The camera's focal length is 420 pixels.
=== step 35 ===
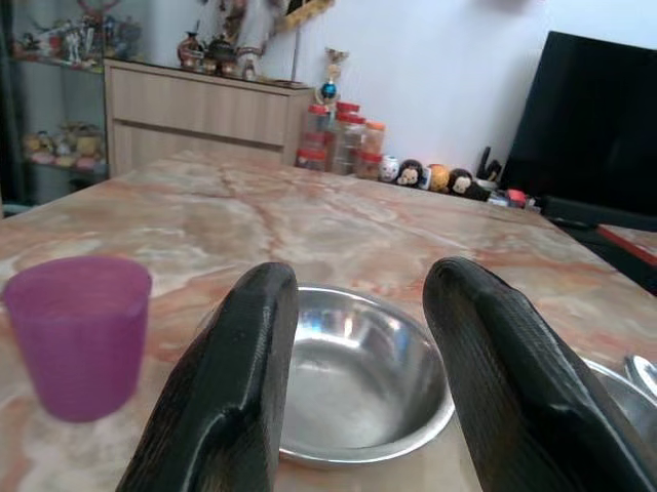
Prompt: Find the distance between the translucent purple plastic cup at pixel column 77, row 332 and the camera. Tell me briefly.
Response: Somewhere near 21.4 cm.

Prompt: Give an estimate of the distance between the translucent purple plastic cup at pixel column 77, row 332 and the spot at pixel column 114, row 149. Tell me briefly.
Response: Roughly 121.8 cm.

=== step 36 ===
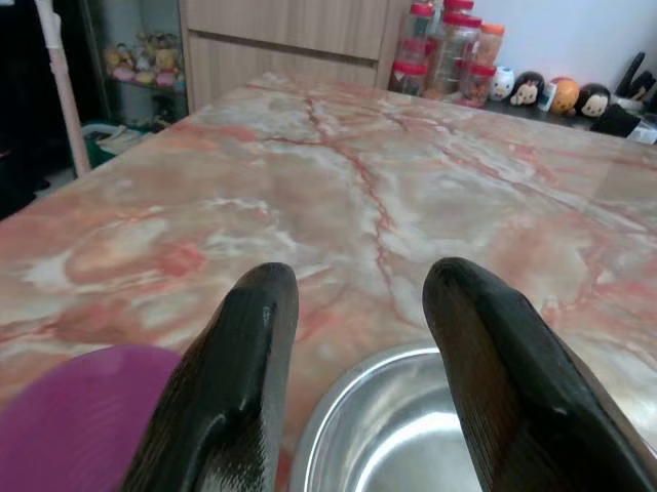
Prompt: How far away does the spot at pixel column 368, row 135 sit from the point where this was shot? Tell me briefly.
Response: Its depth is about 58.4 cm.

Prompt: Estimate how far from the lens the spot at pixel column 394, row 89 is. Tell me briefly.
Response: That's 121.4 cm.

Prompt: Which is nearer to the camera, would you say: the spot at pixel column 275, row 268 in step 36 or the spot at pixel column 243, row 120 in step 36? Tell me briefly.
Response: the spot at pixel column 275, row 268 in step 36

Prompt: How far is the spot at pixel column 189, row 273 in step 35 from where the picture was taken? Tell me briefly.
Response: It's 42.3 cm away.

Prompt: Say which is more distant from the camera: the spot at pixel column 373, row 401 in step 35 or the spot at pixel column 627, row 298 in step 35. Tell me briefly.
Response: The spot at pixel column 627, row 298 in step 35.

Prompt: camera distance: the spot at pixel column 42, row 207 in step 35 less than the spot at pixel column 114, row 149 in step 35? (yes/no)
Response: Yes.

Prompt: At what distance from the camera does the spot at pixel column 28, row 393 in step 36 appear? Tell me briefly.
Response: It's about 14.0 cm away.

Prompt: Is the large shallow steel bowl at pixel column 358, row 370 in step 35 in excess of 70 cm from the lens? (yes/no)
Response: No.

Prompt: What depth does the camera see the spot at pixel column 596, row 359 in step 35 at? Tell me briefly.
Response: Maybe 39.9 cm.

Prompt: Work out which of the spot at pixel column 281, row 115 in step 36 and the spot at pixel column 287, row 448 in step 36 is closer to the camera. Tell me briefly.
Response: Going with the spot at pixel column 287, row 448 in step 36.

